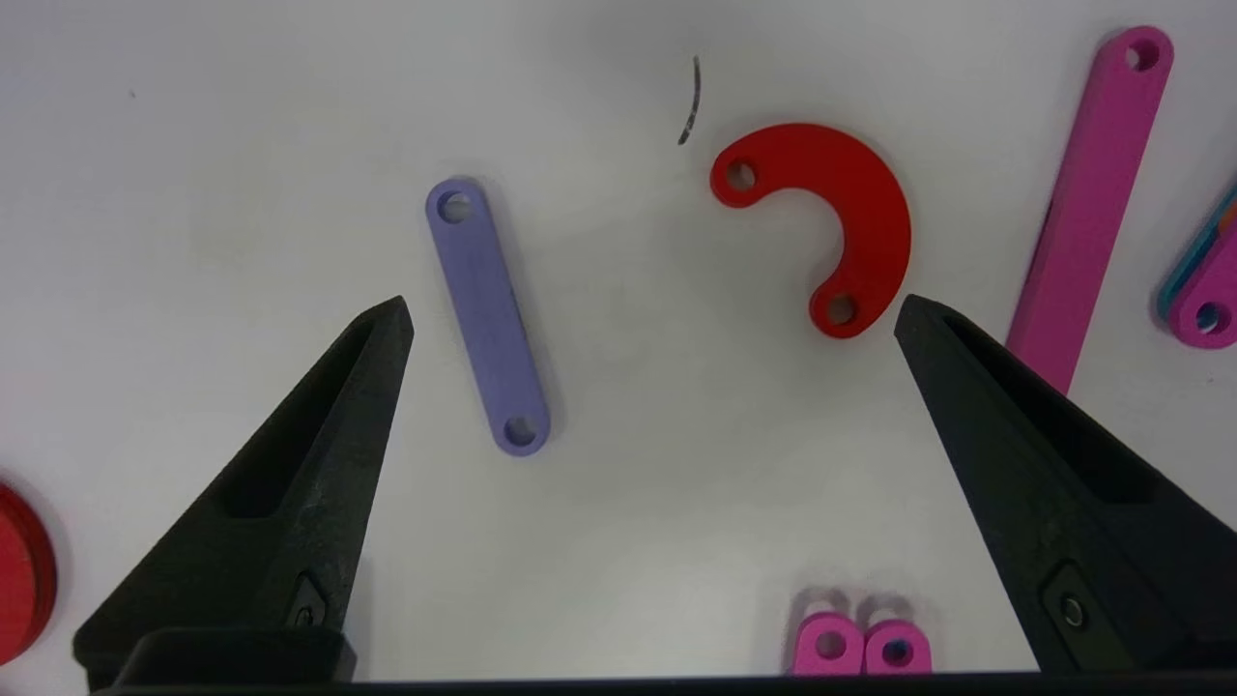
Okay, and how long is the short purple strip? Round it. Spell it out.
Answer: nine centimetres
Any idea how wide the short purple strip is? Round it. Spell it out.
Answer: two centimetres
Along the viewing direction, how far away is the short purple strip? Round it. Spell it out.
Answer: nineteen centimetres
